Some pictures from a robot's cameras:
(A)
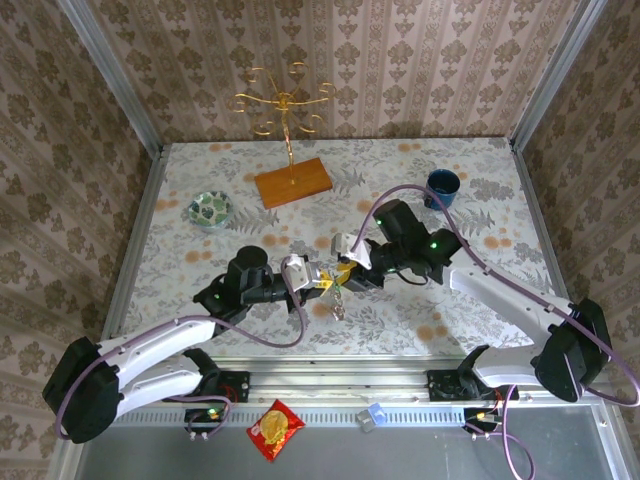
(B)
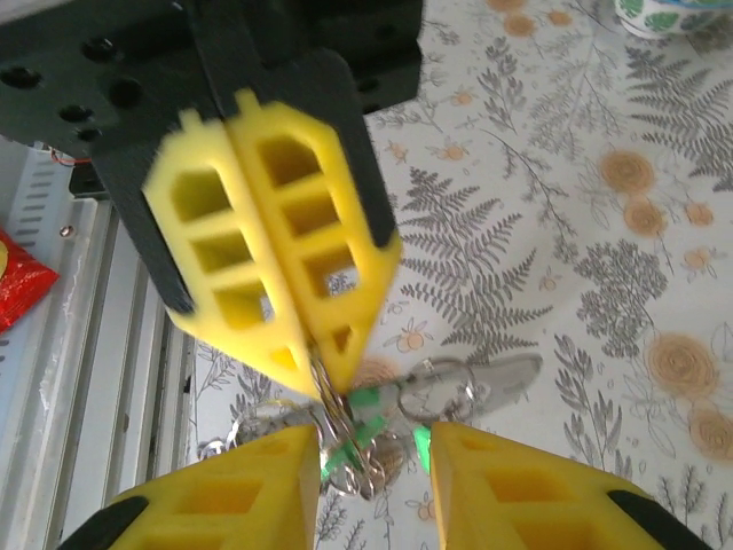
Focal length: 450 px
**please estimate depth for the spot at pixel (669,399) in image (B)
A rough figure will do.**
about 27 centimetres

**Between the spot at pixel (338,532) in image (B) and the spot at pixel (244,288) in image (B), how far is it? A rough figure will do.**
about 21 centimetres

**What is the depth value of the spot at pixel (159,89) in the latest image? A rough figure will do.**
about 9 centimetres

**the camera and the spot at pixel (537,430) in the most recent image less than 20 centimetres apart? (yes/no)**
no

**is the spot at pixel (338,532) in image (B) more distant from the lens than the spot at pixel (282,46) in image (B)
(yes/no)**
yes

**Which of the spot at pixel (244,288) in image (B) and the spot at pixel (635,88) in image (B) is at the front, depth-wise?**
the spot at pixel (244,288) in image (B)

